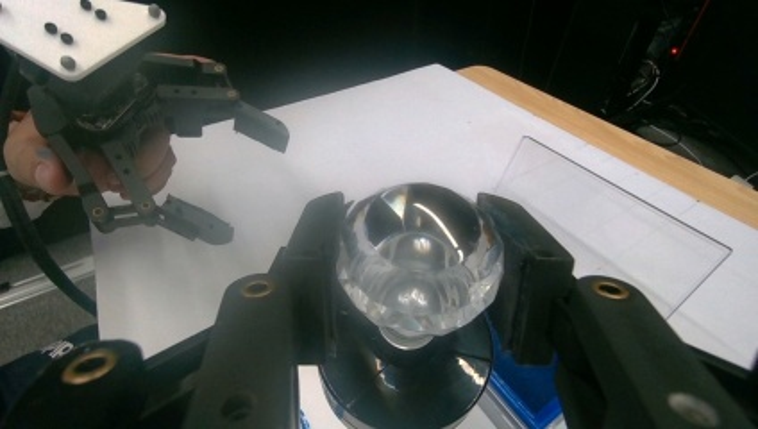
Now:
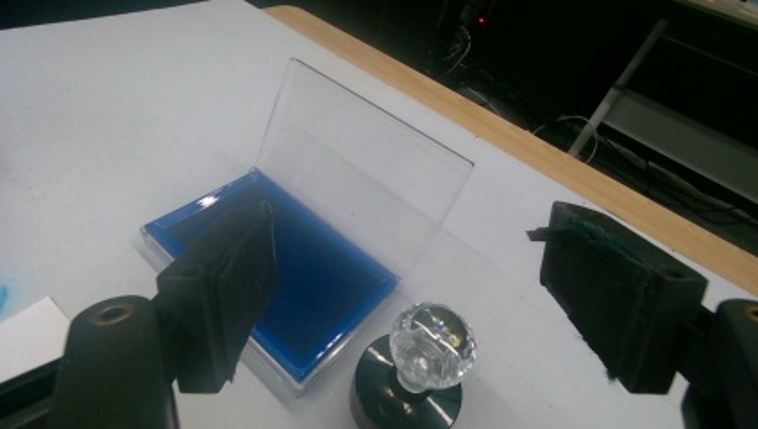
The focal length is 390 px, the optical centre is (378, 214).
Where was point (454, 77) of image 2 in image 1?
[635, 115]
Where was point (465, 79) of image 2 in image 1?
[649, 117]
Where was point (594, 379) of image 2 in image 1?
out of view
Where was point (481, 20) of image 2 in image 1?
[674, 51]
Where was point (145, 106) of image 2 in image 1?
[377, 166]
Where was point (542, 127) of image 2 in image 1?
[756, 174]
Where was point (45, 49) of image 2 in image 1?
[306, 120]
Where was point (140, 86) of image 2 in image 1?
[372, 149]
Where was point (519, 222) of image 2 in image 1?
out of view
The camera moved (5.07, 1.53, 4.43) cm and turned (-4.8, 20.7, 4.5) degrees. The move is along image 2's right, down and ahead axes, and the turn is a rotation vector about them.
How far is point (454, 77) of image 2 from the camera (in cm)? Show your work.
Same point in image 1: (635, 115)
Lens distortion: small
With the camera's turn undone = (635, 115) rotated by (4.8, -20.7, -4.5) degrees = (461, 84)
Disparity in x = 461 - 454 = 7 px, too small to triangulate
Depth by eye ≈ 194.0 cm
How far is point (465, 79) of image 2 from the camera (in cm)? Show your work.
Same point in image 1: (649, 117)
Lens distortion: small
With the camera's turn undone = (649, 117) rotated by (4.8, -20.7, -4.5) degrees = (472, 86)
Disparity in x = 472 - 465 = 7 px, too small to triangulate
Depth by eye ≈ 199.4 cm
